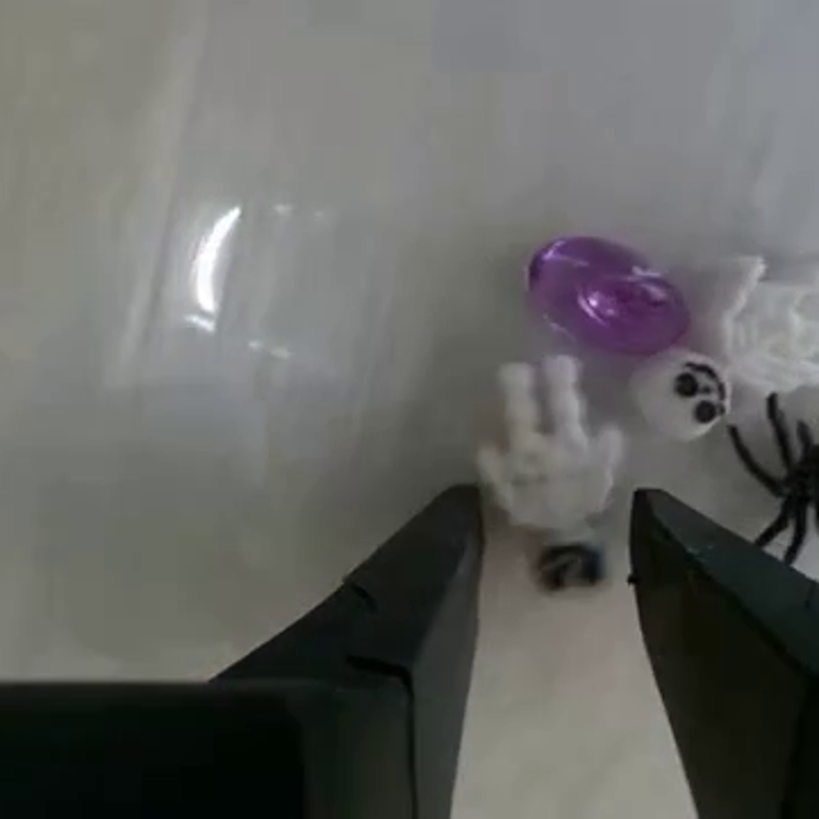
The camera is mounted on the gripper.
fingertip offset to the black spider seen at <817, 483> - Right 3.7 cm, then up 0.7 cm, then forward 0.2 cm
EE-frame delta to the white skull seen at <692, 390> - Right 1.5 cm, then up 2.3 cm, then back 0.3 cm
